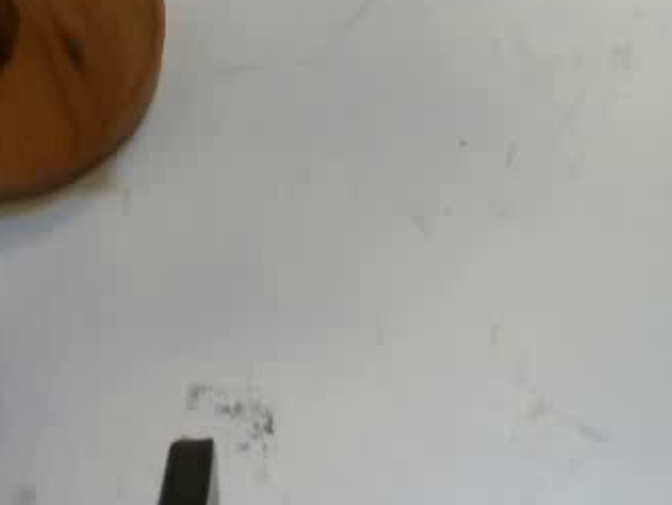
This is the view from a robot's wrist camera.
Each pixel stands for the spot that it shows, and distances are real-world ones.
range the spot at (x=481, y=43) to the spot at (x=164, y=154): 137 mm.
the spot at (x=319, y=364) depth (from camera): 450 mm.
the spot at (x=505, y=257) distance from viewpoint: 467 mm.
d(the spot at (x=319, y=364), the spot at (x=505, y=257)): 82 mm.
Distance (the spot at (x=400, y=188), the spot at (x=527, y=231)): 51 mm.
